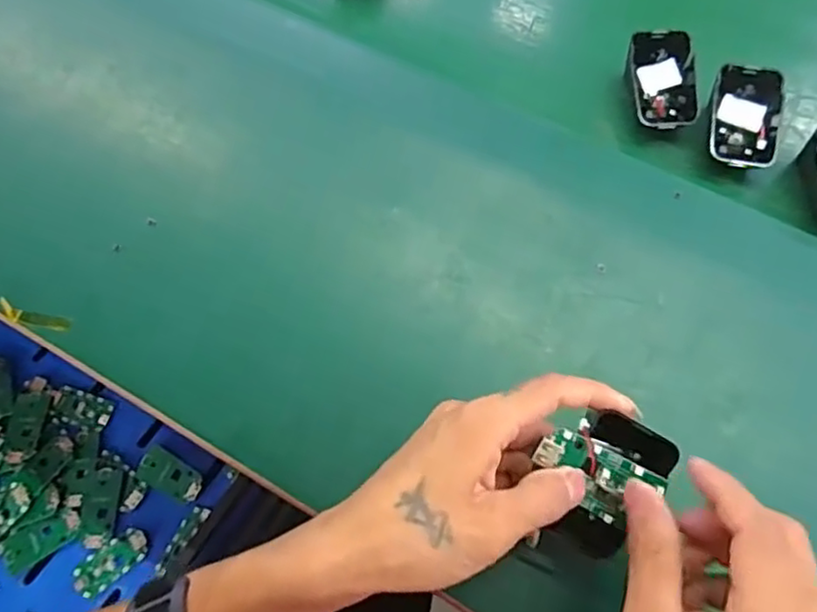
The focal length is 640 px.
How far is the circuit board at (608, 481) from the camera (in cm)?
30.2
